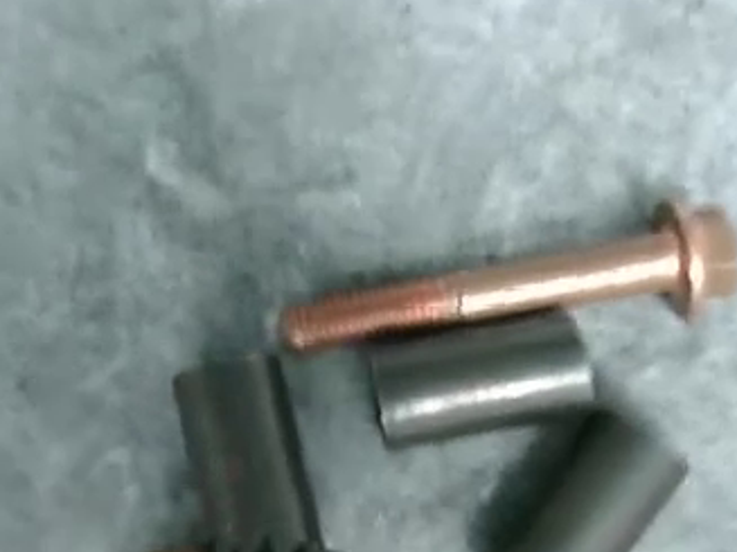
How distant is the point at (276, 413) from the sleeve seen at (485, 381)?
0.033m
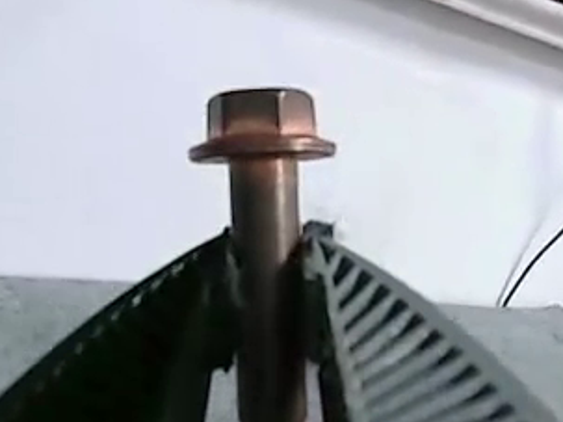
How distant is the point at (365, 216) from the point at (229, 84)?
0.168m
